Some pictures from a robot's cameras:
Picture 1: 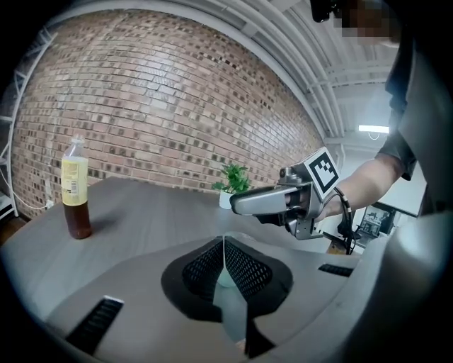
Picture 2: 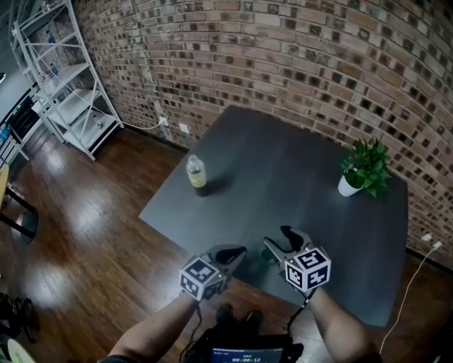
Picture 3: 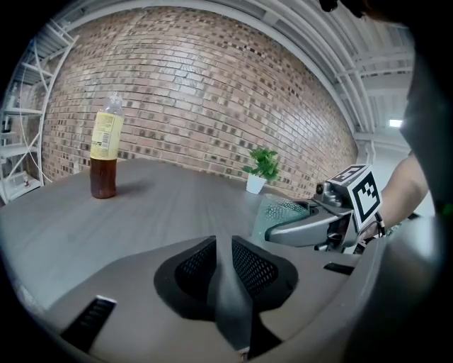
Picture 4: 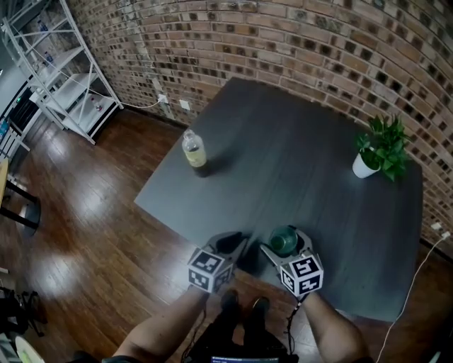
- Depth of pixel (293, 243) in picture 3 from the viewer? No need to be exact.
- 0.10 metres.
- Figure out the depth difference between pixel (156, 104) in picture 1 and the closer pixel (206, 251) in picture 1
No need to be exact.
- 0.46 metres.
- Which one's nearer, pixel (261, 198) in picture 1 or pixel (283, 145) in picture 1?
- Pixel (261, 198) in picture 1.
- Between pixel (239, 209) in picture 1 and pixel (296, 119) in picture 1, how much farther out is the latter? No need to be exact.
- 1.13 metres.
